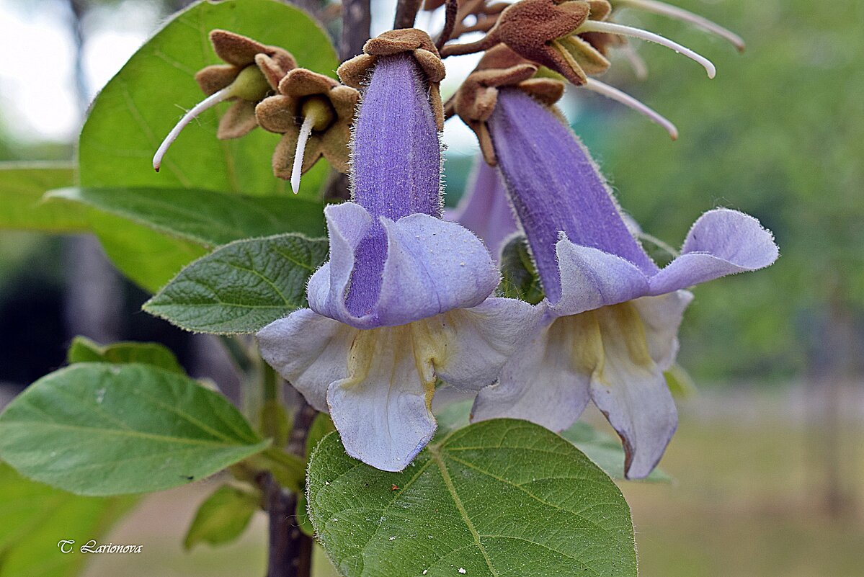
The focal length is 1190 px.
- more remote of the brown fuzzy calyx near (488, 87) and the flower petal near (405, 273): the brown fuzzy calyx
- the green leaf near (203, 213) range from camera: 193 millimeters
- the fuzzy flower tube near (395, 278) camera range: 147 millimeters
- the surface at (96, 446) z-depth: 194 millimeters
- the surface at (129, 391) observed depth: 205 millimeters
